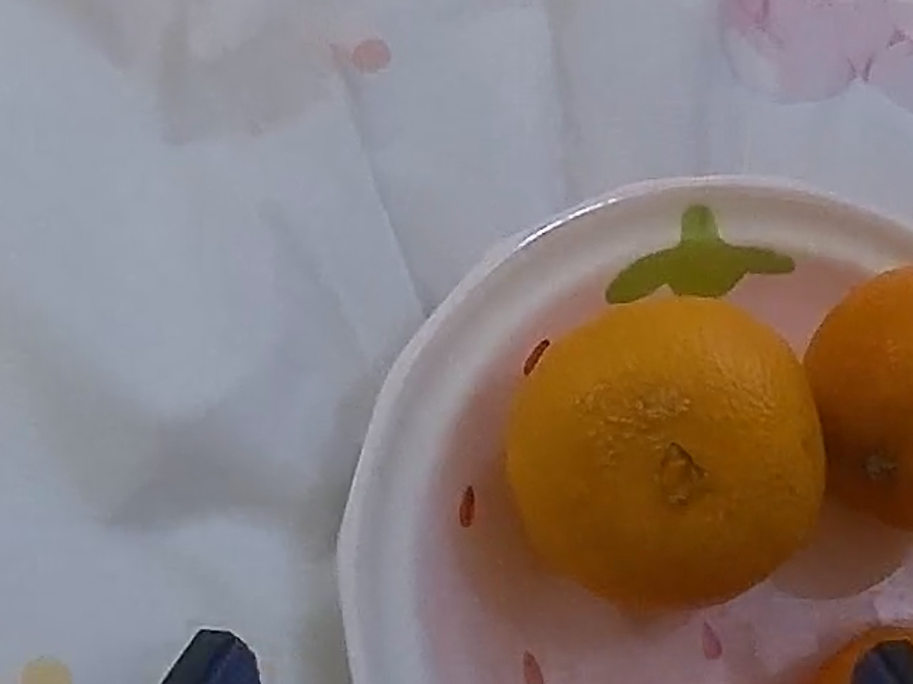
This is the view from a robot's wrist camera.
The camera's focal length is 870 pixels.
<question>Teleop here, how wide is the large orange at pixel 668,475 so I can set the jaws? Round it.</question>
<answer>6 centimeters</answer>
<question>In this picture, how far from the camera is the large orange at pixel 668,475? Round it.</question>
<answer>15 centimeters</answer>
